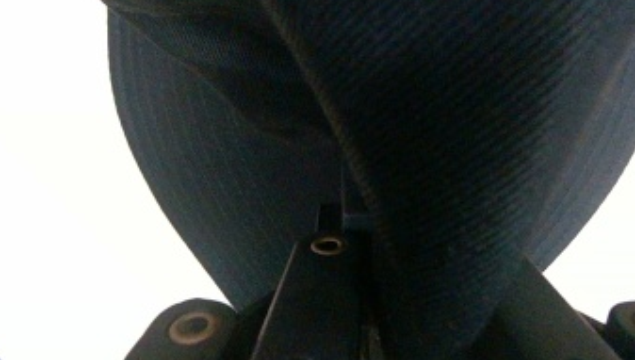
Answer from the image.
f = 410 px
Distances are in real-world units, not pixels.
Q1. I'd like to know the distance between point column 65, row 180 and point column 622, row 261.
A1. Around 293 mm

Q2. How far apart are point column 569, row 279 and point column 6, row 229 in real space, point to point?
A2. Around 296 mm

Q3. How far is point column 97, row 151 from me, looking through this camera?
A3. Around 208 mm

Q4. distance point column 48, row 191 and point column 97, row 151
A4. Around 33 mm

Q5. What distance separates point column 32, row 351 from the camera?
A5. Around 229 mm

